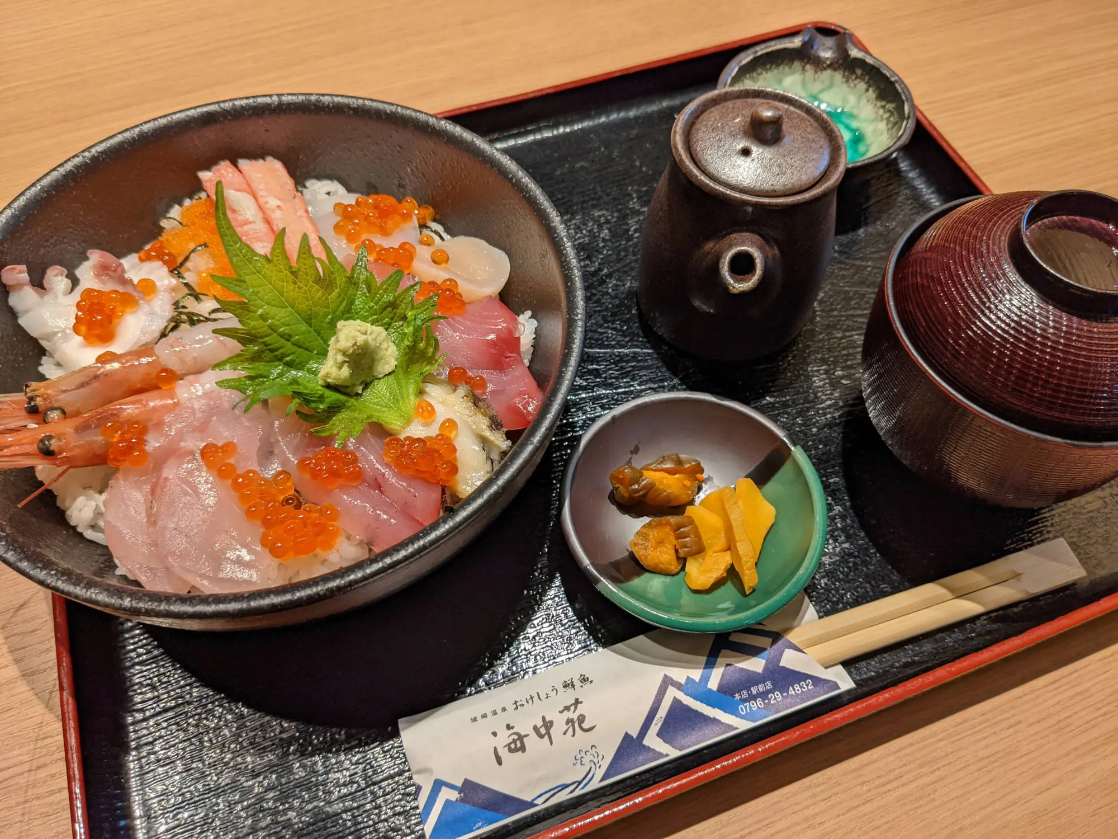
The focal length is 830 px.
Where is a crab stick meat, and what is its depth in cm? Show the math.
Position in the image: (280, 202)
Endpoints: (252, 160), (320, 257)
Size in pixels = √((320 - 252)² + (257 - 160)²) = 118 px
Physical size ≈ 4.2 cm
Distance from the camera = focal length · physical size / size in pixels = 830 · 4.2 / 118 = 29.5 cm
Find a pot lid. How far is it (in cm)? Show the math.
Position in the image: (759, 146)
Endpoints: (690, 135), (829, 158)
Size in pixels = √((829 - 690)² + (158 - 135)²) = 141 px
Physical size ≈ 4.4 cm
Distance from the camera = focal length · physical size / size in pixels = 830 · 4.4 / 141 = 25.9 cm
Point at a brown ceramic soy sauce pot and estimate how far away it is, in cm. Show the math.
Position in the image: (740, 224)
Endpoints: (704, 356), (776, 92)
Size in pixels = √((776 - 704)² + (356 - 92)²) = 274 px
Physical size ≈ 8.8 cm
Distance from the camera = focal length · physical size / size in pixels = 830 · 8.8 / 274 = 26.7 cm
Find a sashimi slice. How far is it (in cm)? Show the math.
Position in the image: (141, 483)
Endpoints: (125, 568), (201, 373)
Size in pixels = √((201 - 125)² + (568 - 373)²) = 209 px
Physical size ≈ 6.1 cm
Distance from the camera = focal length · physical size / size in pixels = 830 · 6.1 / 209 = 24.2 cm
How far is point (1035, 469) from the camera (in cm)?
24.3
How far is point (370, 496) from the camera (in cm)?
24.2
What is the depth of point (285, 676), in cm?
24.4
